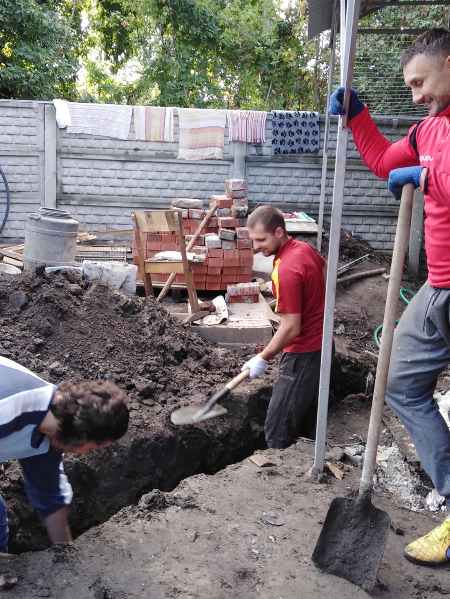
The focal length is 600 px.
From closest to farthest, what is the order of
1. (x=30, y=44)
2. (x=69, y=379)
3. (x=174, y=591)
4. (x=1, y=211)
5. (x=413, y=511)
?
(x=174, y=591), (x=413, y=511), (x=69, y=379), (x=1, y=211), (x=30, y=44)

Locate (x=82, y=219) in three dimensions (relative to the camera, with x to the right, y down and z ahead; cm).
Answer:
(-231, -130, 958)

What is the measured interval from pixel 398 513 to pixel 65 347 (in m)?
3.01

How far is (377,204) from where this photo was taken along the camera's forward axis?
9.72 meters

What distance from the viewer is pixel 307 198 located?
972cm

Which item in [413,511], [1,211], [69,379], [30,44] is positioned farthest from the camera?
[30,44]

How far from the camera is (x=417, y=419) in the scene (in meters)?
2.63

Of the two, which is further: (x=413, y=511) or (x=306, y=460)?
(x=306, y=460)

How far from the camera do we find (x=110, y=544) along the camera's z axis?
2.86 m

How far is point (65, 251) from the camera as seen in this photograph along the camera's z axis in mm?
6698

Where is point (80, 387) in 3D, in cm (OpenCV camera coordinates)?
(-59, 36, 244)

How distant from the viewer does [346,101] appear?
2865 mm

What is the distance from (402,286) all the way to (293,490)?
5794 millimetres

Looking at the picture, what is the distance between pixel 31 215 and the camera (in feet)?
22.0

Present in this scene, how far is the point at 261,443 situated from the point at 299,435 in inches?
18.1

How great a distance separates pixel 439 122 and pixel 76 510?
2.91 meters

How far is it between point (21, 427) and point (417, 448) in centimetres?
167

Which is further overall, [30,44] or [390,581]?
[30,44]

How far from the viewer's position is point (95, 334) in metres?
5.24

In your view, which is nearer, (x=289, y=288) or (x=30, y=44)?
(x=289, y=288)

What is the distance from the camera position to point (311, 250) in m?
3.66

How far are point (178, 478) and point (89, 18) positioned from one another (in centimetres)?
1561

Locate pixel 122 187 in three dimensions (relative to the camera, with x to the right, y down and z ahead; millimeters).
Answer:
(-1633, -1794, 9456)
